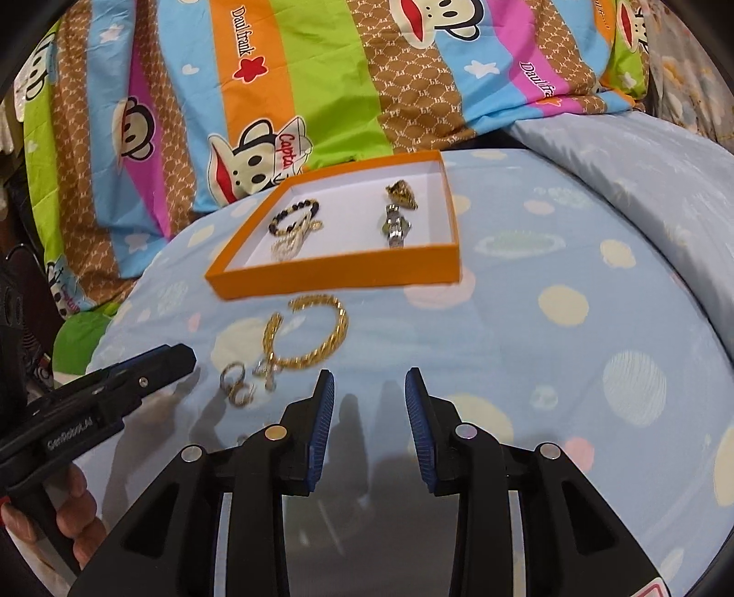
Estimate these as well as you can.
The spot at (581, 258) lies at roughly 17cm from the camera.
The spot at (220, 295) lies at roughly 23cm from the camera.
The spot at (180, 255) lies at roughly 36cm from the camera.
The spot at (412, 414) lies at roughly 10cm from the camera.
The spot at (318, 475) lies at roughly 7cm from the camera.
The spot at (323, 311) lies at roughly 20cm from the camera.
